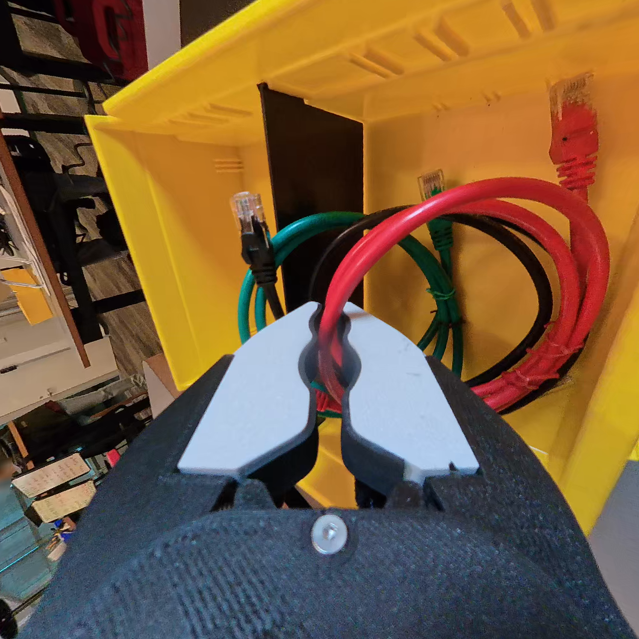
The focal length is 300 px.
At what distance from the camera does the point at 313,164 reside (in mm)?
156

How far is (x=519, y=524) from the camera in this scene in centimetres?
5.3

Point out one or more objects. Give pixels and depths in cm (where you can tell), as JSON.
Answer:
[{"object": "yellow bin", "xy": [420, 37], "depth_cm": 9.1}, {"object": "red ethernet cord", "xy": [478, 193]}]

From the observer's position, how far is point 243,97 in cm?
14.5

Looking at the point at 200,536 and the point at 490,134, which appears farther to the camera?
the point at 490,134

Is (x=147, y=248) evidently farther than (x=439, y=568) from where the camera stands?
Yes

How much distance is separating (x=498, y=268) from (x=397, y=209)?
0.07 meters

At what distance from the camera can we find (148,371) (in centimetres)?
53.9

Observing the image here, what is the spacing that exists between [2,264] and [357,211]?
2122mm

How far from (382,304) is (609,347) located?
0.13m

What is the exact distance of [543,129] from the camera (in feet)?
0.42

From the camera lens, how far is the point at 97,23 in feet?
3.69

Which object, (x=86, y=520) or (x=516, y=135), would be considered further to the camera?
(x=516, y=135)

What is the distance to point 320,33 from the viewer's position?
92mm

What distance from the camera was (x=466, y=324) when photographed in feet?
0.59

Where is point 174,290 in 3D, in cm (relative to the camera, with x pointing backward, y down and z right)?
(-25.8, -2.4, -11.9)

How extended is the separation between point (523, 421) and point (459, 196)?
0.15m

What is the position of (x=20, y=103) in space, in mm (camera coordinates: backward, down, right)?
(-3033, -2027, -2801)
